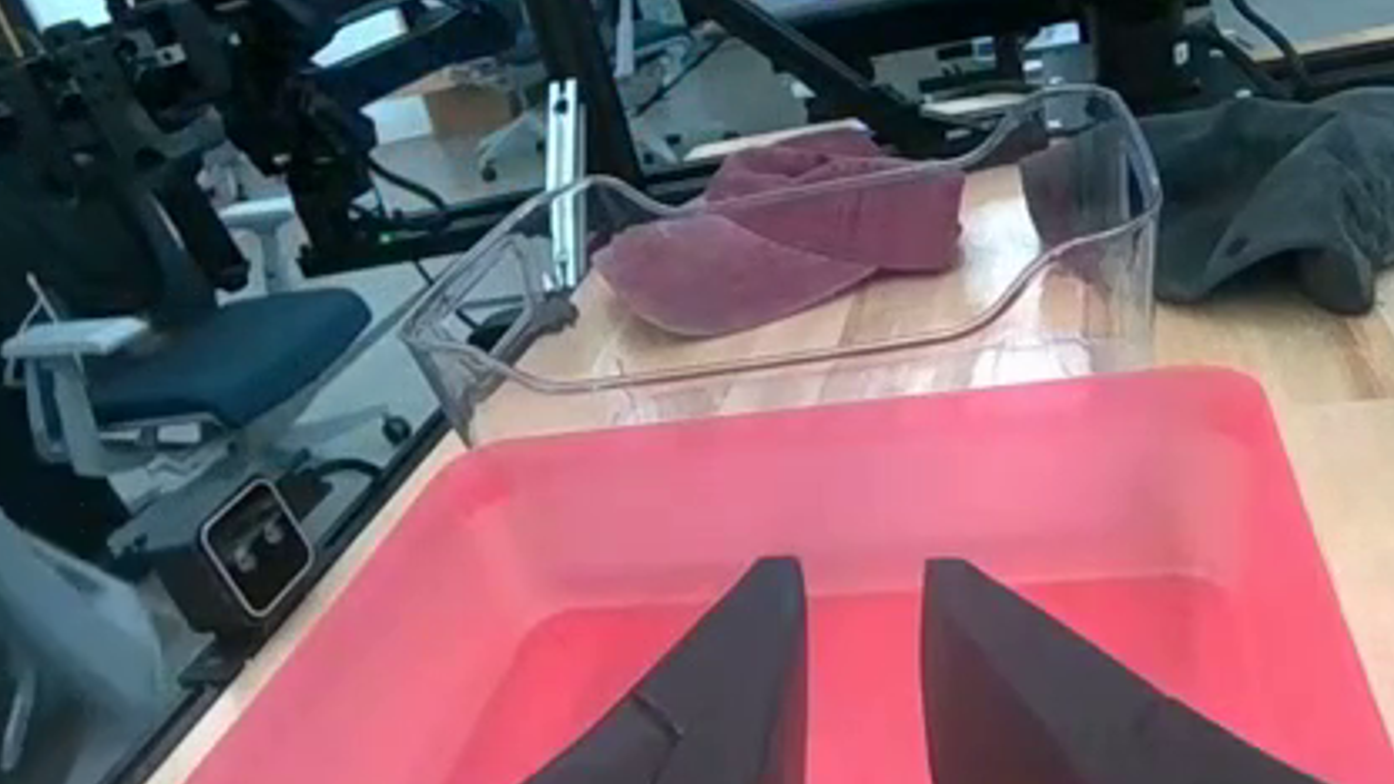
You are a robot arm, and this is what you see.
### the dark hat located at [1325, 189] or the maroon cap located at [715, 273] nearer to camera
The dark hat.

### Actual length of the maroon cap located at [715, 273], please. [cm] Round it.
20 cm.

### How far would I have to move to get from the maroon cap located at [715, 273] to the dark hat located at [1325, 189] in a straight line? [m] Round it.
0.29 m.

